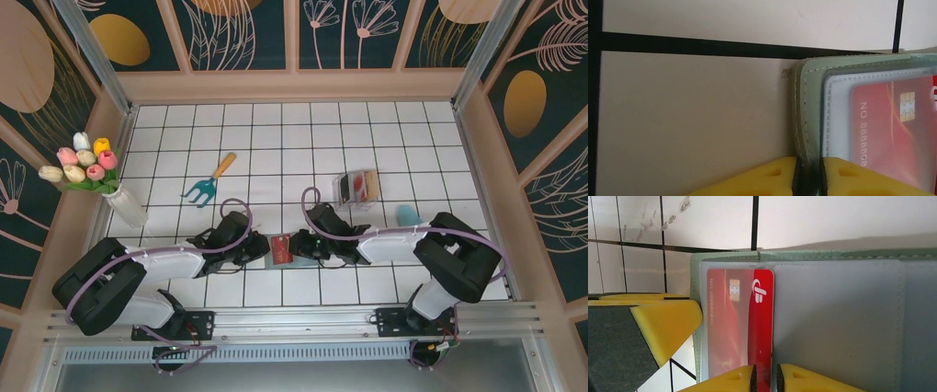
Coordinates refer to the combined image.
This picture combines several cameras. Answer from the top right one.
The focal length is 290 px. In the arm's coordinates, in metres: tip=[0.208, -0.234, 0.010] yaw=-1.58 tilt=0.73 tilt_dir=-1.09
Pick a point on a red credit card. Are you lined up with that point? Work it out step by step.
Red credit card: at (890, 123)
Going straight down, the gripper lands at: (810, 170)
Offset right in the picture: about 0.031 m
Offset up in the picture: about 0.010 m
Picture right, in the arm's axes = (cos(yaw), sin(yaw)) = (cos(-1.58), sin(-1.58)) = (-0.009, -1.000)
Picture up, in the arm's axes = (-sin(yaw), cos(yaw)) = (1.000, -0.009)
Move = offset right * picture right + offset up * picture up = 0.031 * (-0.009, -1.000) + 0.010 * (1.000, -0.009) = (0.010, -0.031) m
Goal = tip + move = (0.208, -0.234) + (0.010, -0.031) = (0.218, -0.265) m
Distance to move = sqrt(0.010^2 + (-0.031)^2) = 0.033 m
Lined up (within 0.02 m)? 0.033 >= 0.02, so no
